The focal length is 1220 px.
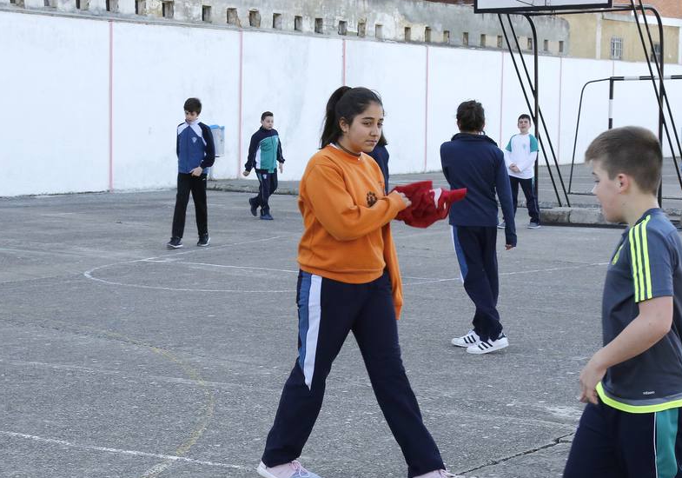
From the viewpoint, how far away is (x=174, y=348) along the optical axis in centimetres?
873

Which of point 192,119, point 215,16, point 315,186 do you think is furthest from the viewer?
point 215,16

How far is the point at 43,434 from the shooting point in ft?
20.9

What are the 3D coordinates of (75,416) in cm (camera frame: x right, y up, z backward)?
(-147, -99, -675)

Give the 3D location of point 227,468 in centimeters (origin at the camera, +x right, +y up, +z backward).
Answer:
(-54, -109, -580)

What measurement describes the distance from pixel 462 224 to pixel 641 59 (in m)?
41.2

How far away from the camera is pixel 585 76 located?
42712mm

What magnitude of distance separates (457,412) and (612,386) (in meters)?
3.15

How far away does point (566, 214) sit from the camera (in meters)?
19.9

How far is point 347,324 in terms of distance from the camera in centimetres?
535

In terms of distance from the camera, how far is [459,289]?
11.9m

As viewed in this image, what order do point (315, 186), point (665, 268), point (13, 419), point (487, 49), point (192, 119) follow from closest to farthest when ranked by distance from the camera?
point (665, 268) → point (315, 186) → point (13, 419) → point (192, 119) → point (487, 49)

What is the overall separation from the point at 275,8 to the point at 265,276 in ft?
62.1

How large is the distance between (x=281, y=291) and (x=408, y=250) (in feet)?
12.9

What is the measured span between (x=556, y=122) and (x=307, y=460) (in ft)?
118

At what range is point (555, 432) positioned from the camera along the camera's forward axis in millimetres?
6546

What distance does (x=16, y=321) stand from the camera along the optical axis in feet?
32.2

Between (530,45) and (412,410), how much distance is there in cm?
3597

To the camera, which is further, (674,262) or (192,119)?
(192,119)

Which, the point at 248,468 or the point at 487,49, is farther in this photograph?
the point at 487,49

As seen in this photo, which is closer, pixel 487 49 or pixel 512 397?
pixel 512 397

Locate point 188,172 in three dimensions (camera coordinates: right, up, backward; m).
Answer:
(-1.90, 0.83, -15.28)

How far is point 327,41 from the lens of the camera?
3192 centimetres
